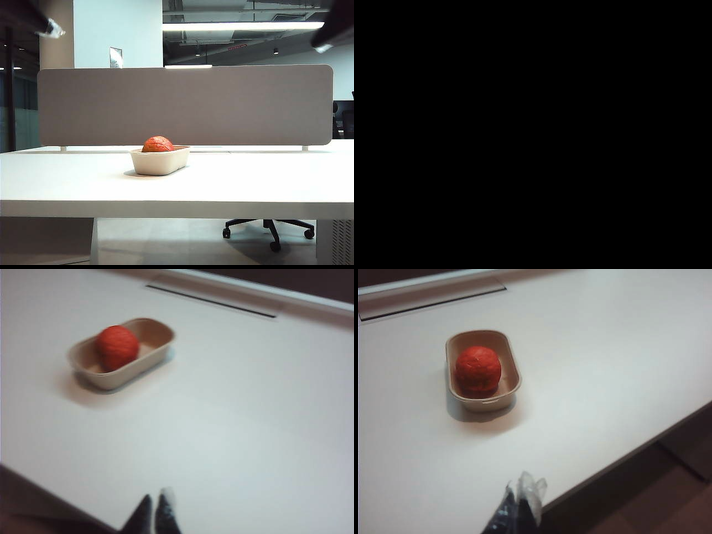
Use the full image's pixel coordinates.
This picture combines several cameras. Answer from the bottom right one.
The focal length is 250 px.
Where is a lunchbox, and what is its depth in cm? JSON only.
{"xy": [515, 388], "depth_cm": 38.1}
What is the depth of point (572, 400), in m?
0.441
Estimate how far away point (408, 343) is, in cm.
52.7
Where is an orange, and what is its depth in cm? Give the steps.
Position in the image: (477, 369)
Edge pixels: (478, 346), (478, 391)
Size in the image = 391 - 346 = 45 px
Real size: about 7.2 cm
Depth = focal length * real size / size in the image = 250 * 7.2 / 45 = 40.0 cm
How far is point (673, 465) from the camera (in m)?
1.215
